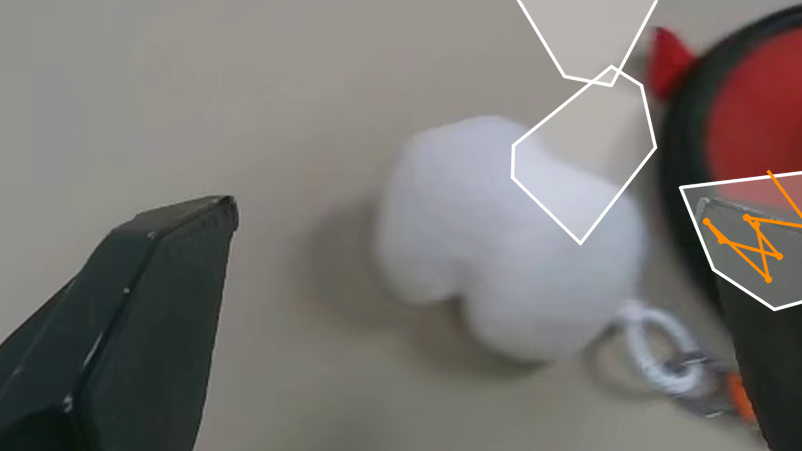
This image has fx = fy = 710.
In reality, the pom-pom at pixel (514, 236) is 0.047 m wide.
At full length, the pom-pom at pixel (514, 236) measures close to 0.068 m.
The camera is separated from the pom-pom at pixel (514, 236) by 0.170 m.
